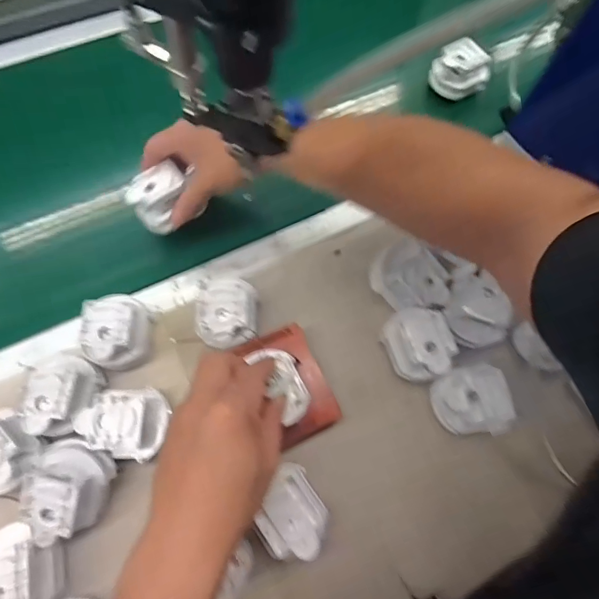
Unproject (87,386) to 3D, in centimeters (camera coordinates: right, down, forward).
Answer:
(-19.2, 7.9, 37.1)

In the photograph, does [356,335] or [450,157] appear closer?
[450,157]

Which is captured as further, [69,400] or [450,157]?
[69,400]

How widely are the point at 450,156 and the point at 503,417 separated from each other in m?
0.228

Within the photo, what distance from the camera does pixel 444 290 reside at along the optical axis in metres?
0.407

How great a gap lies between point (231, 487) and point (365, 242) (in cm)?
29.6

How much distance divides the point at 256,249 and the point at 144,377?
7.09 inches

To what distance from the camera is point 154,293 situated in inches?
17.34

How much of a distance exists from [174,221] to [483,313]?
0.319m

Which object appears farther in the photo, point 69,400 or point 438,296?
point 438,296

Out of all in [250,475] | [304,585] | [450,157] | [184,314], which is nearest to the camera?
[250,475]

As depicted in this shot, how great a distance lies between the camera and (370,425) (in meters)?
0.406

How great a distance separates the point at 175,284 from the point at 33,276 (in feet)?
2.083

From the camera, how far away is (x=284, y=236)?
0.471 metres

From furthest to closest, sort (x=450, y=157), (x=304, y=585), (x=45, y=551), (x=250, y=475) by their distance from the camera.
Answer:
(x=304, y=585)
(x=45, y=551)
(x=450, y=157)
(x=250, y=475)

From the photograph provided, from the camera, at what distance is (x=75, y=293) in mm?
962

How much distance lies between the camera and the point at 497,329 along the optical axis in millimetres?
383

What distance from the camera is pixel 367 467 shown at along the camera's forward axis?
1.299 feet

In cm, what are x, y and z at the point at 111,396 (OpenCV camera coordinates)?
(-16.2, 8.4, 35.3)

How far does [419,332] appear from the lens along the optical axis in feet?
1.270

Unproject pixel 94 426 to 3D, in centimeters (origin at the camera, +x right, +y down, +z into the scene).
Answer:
(-17.1, 10.6, 34.2)

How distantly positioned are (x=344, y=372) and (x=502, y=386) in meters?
0.146

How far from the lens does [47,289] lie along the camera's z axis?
935 millimetres
